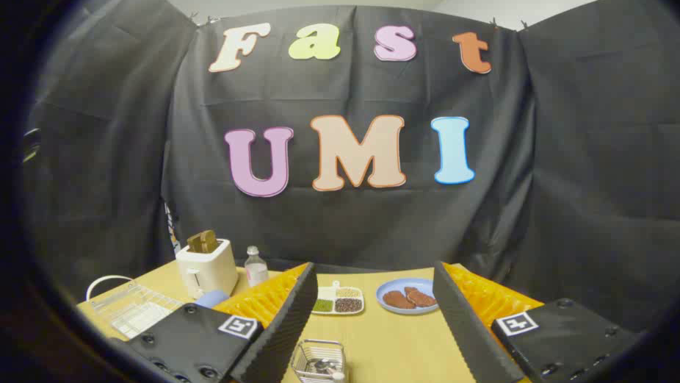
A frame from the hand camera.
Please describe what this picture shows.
A wide-angle view past two orange and black gripper fingers shows a table holding a toaster, a bottle and food dishes in front of a dark curtain with colourful letters.

What's the distance from my viewpoint to the white toaster at pixel (x=205, y=267) (millimetres)? No need to be exact.
535mm

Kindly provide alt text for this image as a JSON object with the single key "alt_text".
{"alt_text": "Gripper fingers over a table with kitchen items, facing a black backdrop decorated with large letters"}

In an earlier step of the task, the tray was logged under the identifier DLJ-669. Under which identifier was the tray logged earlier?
DLJ-669

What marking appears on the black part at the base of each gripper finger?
A black-and-white square fiducial marker

